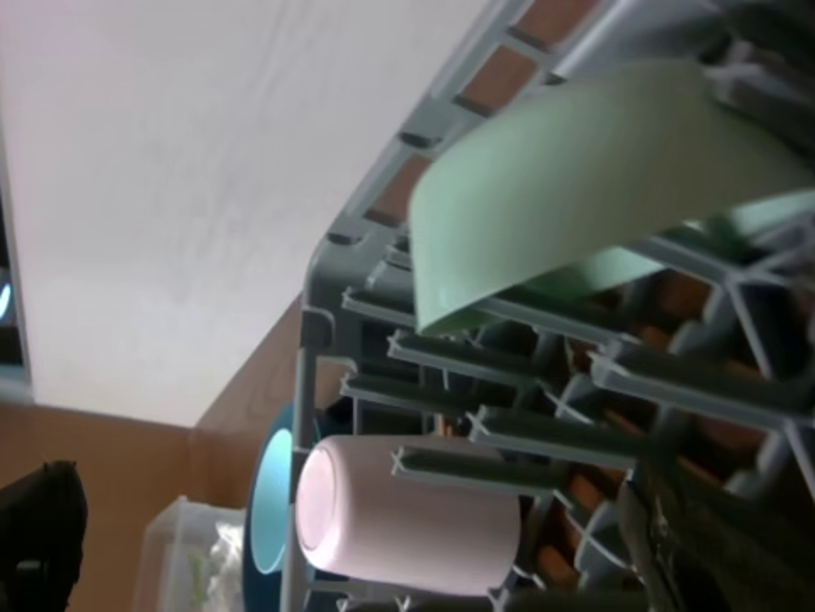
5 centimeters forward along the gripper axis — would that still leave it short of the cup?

yes

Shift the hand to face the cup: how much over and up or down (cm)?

right: 2.3 / down: 9.8

